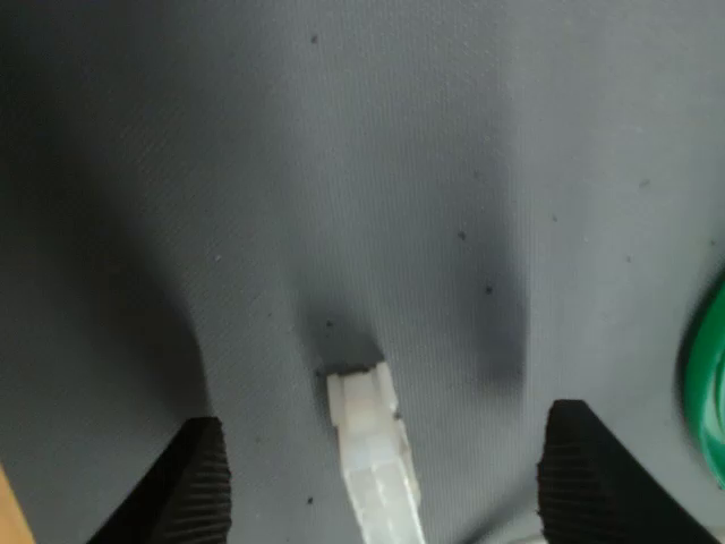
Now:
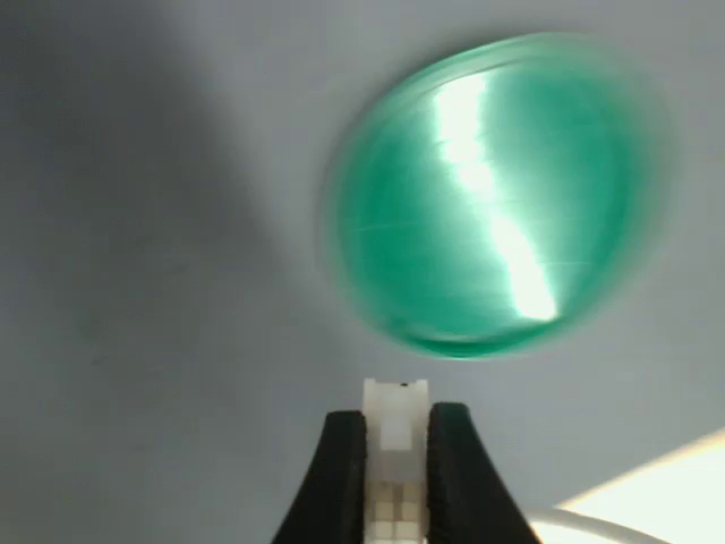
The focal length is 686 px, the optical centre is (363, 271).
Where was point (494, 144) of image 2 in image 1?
out of view
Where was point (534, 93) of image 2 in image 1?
out of view
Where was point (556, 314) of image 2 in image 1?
out of view
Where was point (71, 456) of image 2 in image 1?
[237, 452]
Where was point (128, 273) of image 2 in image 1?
[461, 224]
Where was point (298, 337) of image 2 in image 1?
[630, 391]
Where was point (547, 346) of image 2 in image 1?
out of view
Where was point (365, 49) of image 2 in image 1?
out of view
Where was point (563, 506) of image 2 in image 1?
out of view
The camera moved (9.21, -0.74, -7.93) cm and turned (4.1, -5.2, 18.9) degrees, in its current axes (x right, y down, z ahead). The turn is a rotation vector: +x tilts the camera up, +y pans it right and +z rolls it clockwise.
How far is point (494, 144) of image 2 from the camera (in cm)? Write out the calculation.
Match in image 1: out of view, so can't triangulate
Depth by eye ≈ 19.6 cm
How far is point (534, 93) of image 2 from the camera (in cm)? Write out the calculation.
Match in image 1: out of view, so can't triangulate
Depth by eye ≈ 19.3 cm
